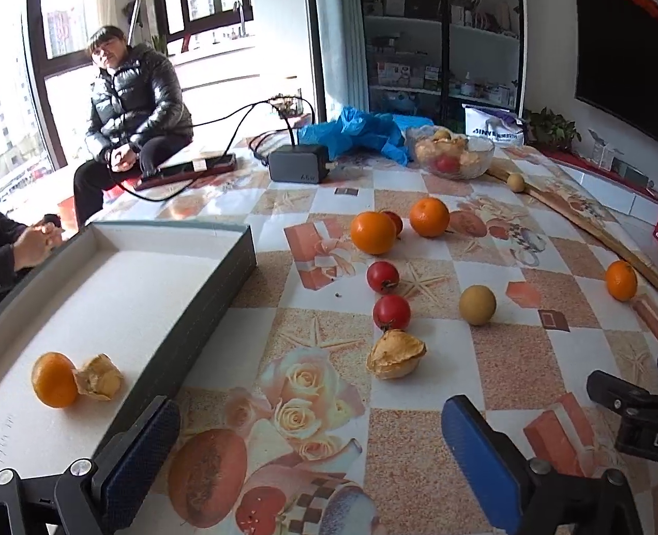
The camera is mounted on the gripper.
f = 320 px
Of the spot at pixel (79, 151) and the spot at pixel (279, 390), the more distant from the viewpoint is the spot at pixel (79, 151).
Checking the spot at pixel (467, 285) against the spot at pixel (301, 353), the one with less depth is the spot at pixel (301, 353).
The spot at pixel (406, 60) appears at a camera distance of 59.5 inches.
